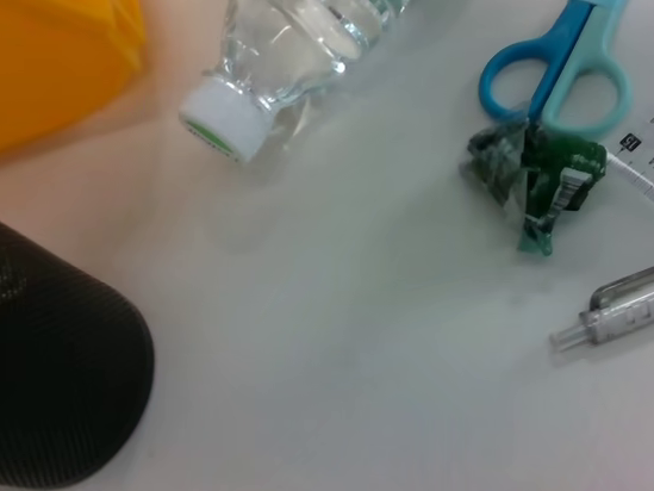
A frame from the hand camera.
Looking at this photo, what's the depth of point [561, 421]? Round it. ~23 centimeters.
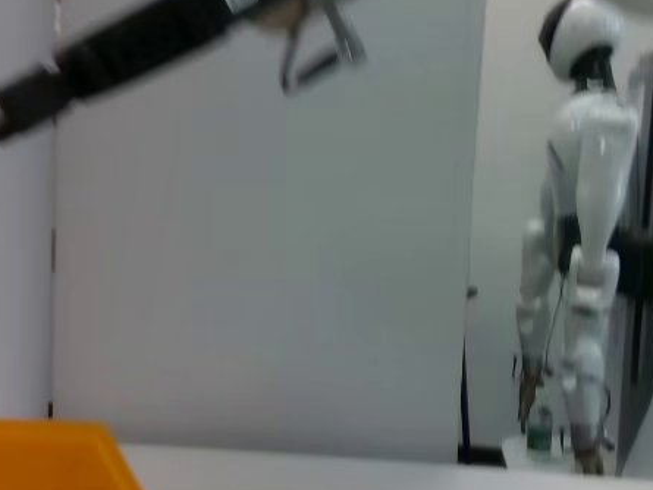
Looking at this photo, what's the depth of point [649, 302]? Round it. ~197 centimeters.
